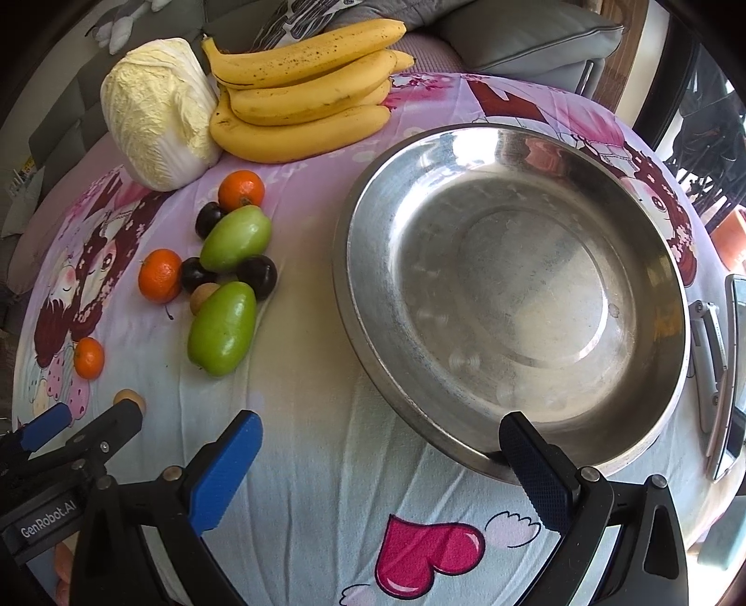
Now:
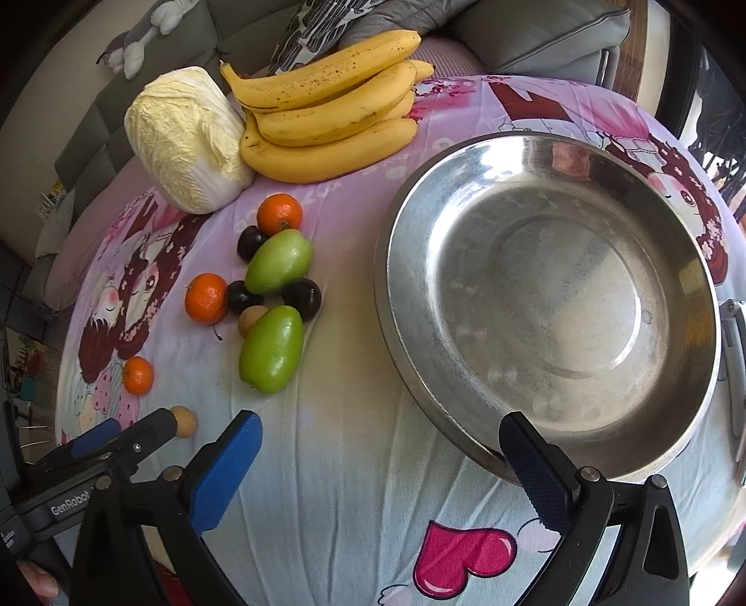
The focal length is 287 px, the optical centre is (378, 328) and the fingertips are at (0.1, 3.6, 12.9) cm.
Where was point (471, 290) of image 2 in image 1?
[433, 274]
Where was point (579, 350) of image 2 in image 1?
[545, 340]
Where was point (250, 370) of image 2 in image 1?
[199, 350]
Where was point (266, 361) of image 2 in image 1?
[216, 340]
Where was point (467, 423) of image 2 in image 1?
[430, 410]
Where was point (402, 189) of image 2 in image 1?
[368, 169]
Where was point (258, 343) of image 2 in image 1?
[208, 321]
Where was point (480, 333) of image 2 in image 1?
[442, 318]
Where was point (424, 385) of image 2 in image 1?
[385, 369]
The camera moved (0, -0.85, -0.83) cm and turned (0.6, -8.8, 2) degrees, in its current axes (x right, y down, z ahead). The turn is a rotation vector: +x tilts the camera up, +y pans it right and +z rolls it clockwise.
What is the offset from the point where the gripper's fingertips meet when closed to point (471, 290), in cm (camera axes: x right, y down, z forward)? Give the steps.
Same point in image 1: (433, 274)
Lens distortion: small
With the camera's turn undone = (433, 274) rotated by (-0.6, 8.8, -2) degrees = (478, 272)
Shift in y = 272 - 290 = -18 px
Pixels from centre = 272 - 328 = -56 px
Depth = (focal length * move down - pixels from centre * move ahead) / shift = (287 * (-0.85) - (-56) * (-0.83)) / (-18) = (-243.95 - 46.48) / (-18) = -290.43 / (-18) = 16.1 cm
Right of the camera ~ 5.4 cm
Down from the camera ~ -2.2 cm
From the fingertips = (right, down, depth) - fingertips = (5.4, -2.2, 16.1) - (0.1, 3.6, 12.9) = (5.3, -5.8, 3.2) cm
Between the fingers? no
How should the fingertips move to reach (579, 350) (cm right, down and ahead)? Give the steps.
Same point in image 1: (545, 340)
Lens distortion: too large to triangulate
Depth by eye ~ 13.6 cm
Right of the camera ~ 11.7 cm
Down from the camera ~ 1.3 cm
From the fingertips = (right, down, depth) - fingertips = (11.7, 1.3, 13.6) - (0.1, 3.6, 12.9) = (11.6, -2.3, 0.7) cm
Between the fingers? no
